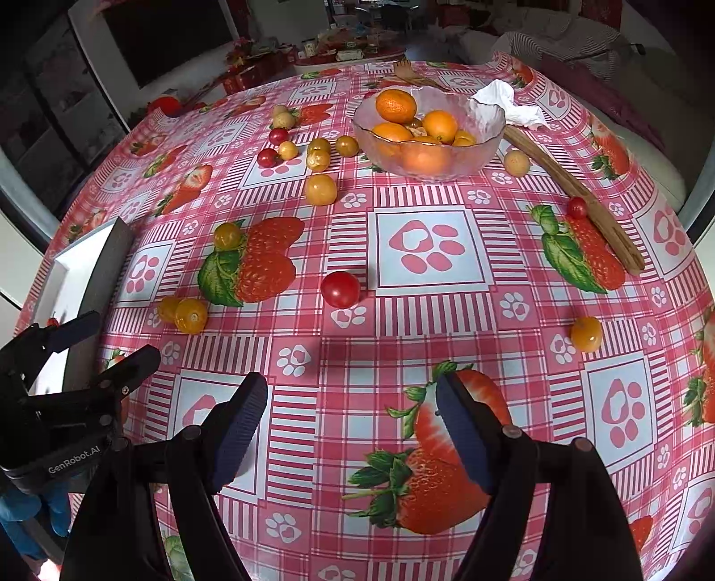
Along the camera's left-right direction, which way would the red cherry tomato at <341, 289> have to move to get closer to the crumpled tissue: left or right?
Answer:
Right.
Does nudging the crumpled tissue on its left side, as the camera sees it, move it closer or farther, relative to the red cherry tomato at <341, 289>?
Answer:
Farther.
